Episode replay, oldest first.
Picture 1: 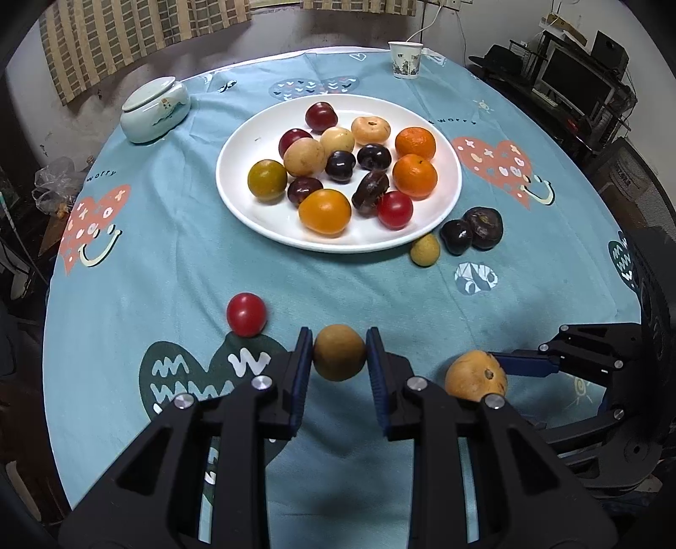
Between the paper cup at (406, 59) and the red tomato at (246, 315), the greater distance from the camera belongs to the paper cup.
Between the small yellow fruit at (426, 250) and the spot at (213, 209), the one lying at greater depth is the spot at (213, 209).
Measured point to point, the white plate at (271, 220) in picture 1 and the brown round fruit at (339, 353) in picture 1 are 15.0 centimeters apart.
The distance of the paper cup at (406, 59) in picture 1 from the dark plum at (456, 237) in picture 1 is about 42.6 centimeters.
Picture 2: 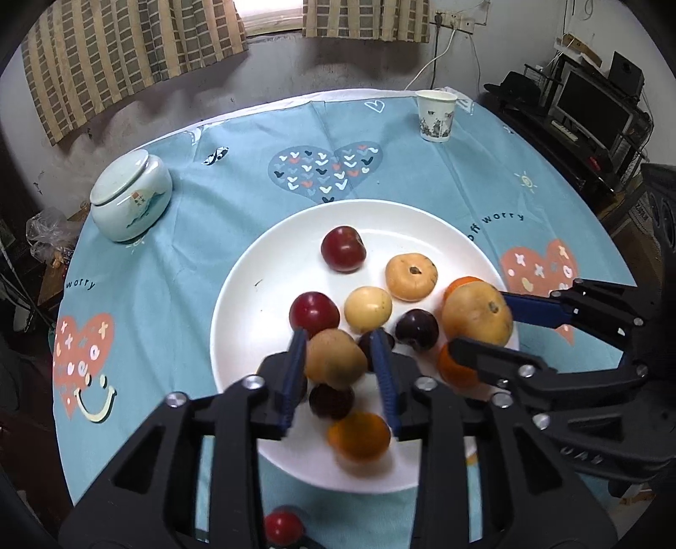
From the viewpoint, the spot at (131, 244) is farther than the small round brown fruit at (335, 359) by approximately 11.5 centimeters.
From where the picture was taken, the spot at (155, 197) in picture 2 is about 26.8 centimeters away.
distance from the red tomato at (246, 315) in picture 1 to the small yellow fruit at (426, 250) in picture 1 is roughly 14.6 centimeters
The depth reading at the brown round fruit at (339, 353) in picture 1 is 11.2 centimeters.
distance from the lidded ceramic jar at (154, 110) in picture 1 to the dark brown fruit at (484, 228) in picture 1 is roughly 47.9 centimeters
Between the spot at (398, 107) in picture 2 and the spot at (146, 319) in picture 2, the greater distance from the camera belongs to the spot at (398, 107) in picture 2.
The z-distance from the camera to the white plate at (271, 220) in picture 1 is 22.4 centimeters.
